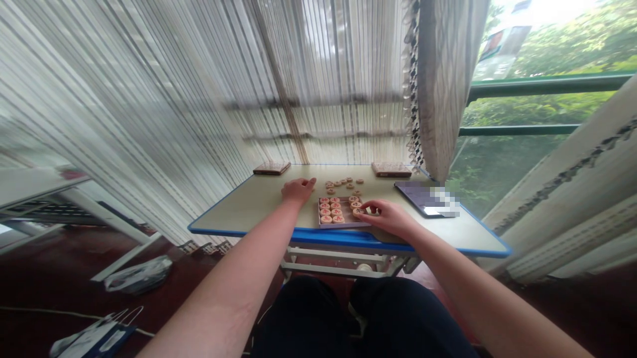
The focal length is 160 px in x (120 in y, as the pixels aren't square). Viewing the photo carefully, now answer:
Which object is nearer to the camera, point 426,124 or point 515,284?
point 426,124

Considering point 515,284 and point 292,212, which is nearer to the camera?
point 292,212

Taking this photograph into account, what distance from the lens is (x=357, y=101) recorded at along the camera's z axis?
486mm

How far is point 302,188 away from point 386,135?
0.409 metres

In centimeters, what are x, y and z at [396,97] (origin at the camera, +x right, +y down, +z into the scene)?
(23.0, -32.1, 46.7)

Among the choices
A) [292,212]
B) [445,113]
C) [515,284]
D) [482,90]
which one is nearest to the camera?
[292,212]

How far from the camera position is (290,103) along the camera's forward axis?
1.703 ft

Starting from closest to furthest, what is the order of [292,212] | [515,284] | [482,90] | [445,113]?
[292,212] < [445,113] < [482,90] < [515,284]

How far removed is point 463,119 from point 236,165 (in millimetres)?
6172

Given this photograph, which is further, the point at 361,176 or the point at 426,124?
the point at 361,176

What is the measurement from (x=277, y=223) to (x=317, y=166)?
17.76 inches

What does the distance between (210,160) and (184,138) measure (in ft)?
0.437

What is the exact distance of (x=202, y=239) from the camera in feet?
3.566

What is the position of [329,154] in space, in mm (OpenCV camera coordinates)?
(42, -130, 649)

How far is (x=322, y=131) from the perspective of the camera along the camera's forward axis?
0.557m

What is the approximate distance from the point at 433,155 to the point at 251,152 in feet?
2.207

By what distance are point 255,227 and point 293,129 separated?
1.523 feet

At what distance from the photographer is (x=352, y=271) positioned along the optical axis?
72.5 centimetres

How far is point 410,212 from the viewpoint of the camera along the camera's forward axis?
0.382 meters

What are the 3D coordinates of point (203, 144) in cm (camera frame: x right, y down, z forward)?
(-41.9, -16.0, 56.1)

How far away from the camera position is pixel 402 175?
1.825 feet

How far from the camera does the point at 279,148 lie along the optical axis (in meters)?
0.662

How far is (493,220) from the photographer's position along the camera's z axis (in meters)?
0.720
